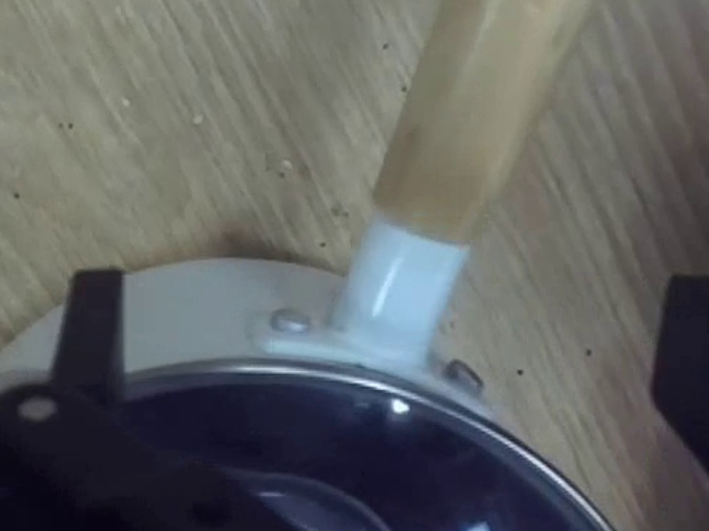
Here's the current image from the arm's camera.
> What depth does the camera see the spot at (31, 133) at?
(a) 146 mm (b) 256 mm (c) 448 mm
(b)
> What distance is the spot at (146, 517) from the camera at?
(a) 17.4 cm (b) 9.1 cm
(b)
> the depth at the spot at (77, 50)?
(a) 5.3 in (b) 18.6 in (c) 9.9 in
(c)
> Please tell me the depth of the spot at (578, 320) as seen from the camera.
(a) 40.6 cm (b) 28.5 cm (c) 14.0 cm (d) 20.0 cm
(b)
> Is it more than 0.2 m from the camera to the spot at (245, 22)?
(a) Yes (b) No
(a)
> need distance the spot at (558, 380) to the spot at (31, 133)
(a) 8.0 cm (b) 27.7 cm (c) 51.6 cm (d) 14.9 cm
(d)
